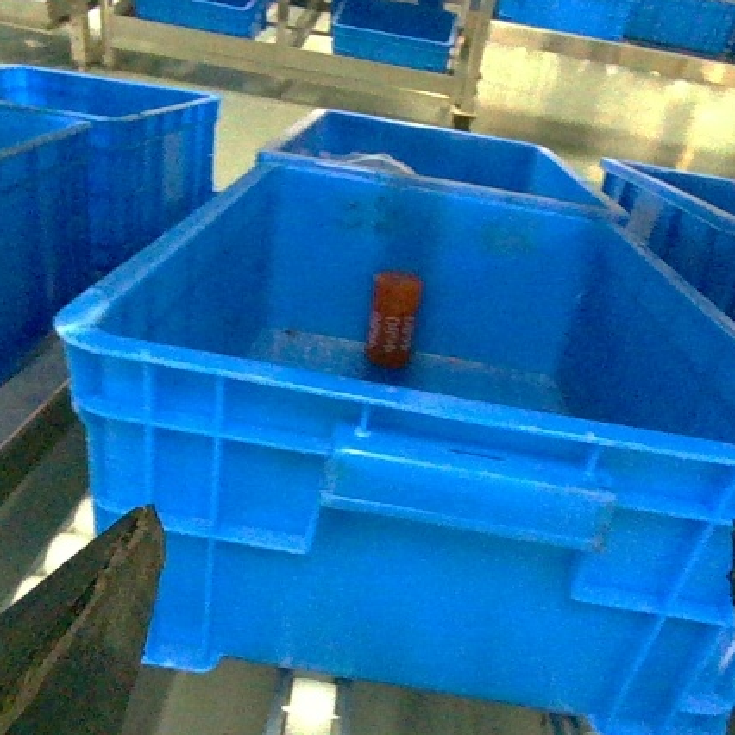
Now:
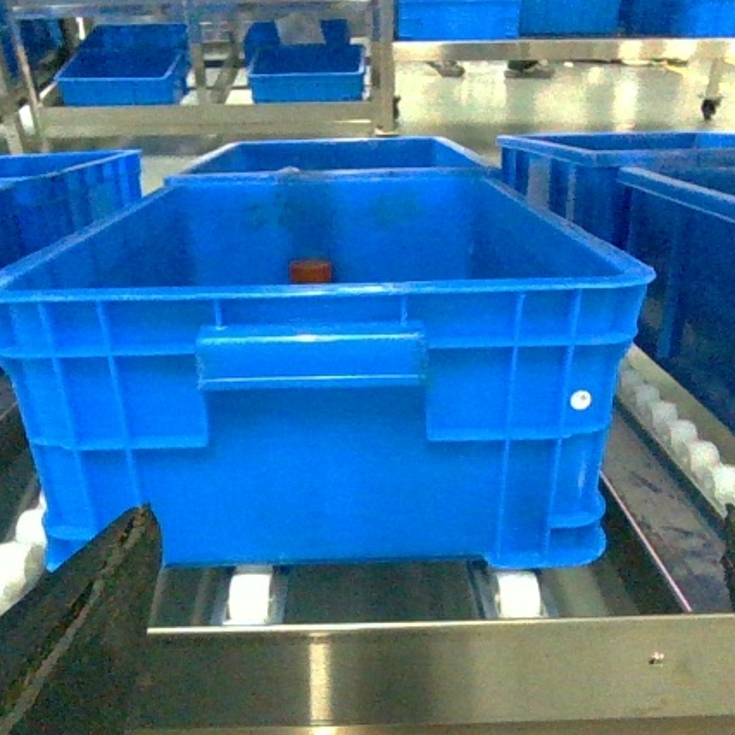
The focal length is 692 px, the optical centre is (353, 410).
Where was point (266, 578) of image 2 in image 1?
[331, 694]
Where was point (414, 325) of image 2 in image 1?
[603, 478]
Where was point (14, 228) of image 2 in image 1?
[83, 174]
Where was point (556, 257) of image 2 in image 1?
[721, 371]
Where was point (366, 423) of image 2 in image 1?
[504, 567]
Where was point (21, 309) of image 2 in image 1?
[121, 364]
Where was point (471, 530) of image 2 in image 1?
[585, 694]
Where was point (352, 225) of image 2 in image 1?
[454, 245]
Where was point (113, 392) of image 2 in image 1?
[212, 477]
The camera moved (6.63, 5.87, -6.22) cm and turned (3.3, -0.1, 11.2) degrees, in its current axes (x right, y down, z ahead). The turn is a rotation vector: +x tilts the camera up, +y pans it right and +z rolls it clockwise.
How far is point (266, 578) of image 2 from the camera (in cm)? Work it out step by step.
Same point in image 1: (331, 694)
Lens distortion: small
With the camera's turn undone = (331, 694) rotated by (-3.3, 0.1, -11.2) degrees = (393, 740)
Shift in y = 740 − 578 = 162 px
Pixels from centre = 740 − 410 = 330 px
Depth = (focal length × move down − pixels from centre × move ahead) ÷ shift = (692 × 5.87 − 330 × (-6.22)) ÷ 162 = (4062.04 − (-2052.6)) ÷ 162 = 6114.64 ÷ 162 = 37.7 cm
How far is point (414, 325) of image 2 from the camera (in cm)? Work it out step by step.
Same point in image 1: (603, 478)
Lens distortion: small
With the camera's turn undone = (603, 478) rotated by (-3.3, 0.1, -11.2) degrees = (618, 468)
Shift in x = 618 − 414 = 204 px
Pixels from centre = 618 − 353 = 265 px
Depth = (focal length × move right − pixels from centre × move ahead) ÷ shift = (692 × 6.63 − 265 × (-6.22)) ÷ 204 = (4587.96 − (-1648.3)) ÷ 204 = 6236.26 ÷ 204 = 30.6 cm
